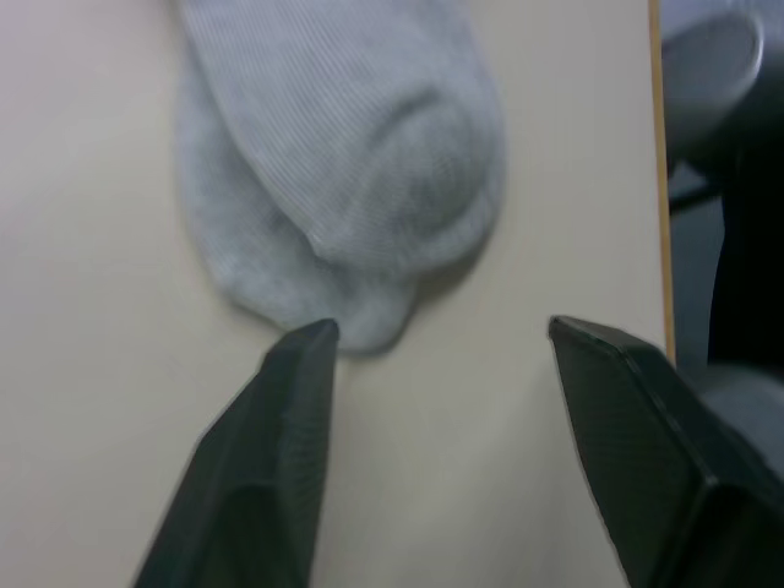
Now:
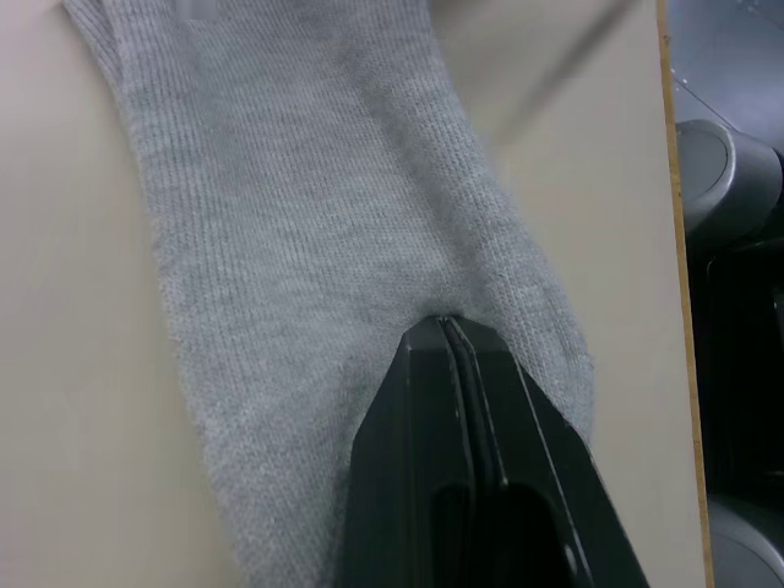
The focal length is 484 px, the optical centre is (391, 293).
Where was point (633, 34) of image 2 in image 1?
out of view
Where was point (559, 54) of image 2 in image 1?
out of view
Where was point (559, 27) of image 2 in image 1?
out of view
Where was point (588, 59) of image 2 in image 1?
out of view
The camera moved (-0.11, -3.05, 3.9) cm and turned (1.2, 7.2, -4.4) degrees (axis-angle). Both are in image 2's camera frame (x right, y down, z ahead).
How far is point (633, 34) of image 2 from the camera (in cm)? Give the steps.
In image 1: out of view, so can't triangulate
Depth: about 13.4 cm
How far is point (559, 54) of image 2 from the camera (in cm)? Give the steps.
In image 1: out of view, so can't triangulate
Depth: about 12.7 cm
